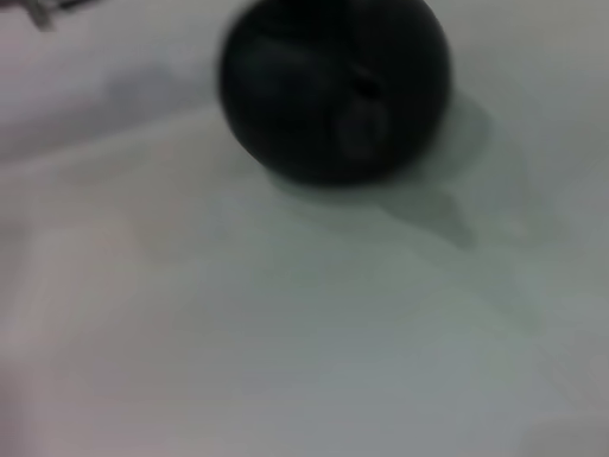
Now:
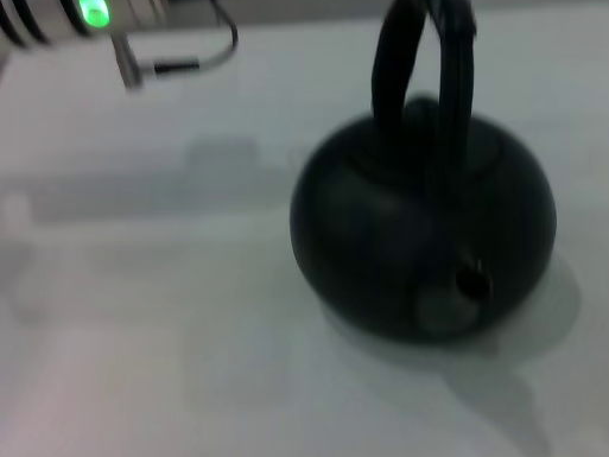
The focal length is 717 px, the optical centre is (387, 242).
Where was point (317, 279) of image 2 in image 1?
[253, 143]
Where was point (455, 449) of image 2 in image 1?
[396, 253]
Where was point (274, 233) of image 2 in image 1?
[215, 130]
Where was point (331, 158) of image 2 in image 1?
[240, 32]
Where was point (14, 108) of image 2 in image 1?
out of view
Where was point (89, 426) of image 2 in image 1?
[84, 303]
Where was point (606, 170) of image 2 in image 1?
[503, 19]
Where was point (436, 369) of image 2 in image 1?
[373, 202]
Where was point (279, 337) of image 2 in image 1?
[234, 207]
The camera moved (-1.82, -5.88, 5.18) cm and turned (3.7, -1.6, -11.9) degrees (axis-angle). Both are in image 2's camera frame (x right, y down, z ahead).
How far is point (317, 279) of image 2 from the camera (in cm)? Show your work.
Match in image 1: (253, 143)
Lens distortion: small
With the camera's turn undone = (253, 143) rotated by (-3.7, 1.6, 11.9) degrees = (293, 167)
Disparity in y = 167 - 279 = -112 px
Pixels from centre = 167 - 242 = -75 px
Depth = (focal length · move down - pixels from centre · move ahead) / disparity = (717 · (-5.88) - (-75) · 5.18) / (-112) = (-4215.96 - (-388.5)) / (-112) = -3827.46 / (-112) = 34.2 cm
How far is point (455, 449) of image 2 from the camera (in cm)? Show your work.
Match in image 1: (396, 253)
Lens distortion: small
With the camera's turn undone = (396, 253) rotated by (-3.7, 1.6, 11.9) degrees = (409, 303)
Disparity in y = 303 - 449 = -146 px
Pixels from centre = 303 - 242 = 61 px
Depth = (focal length · move down - pixels from centre · move ahead) / disparity = (717 · (-5.88) - 61 · 5.18) / (-146) = (-4215.96 - 315.98) / (-146) = -4531.94 / (-146) = 31.0 cm
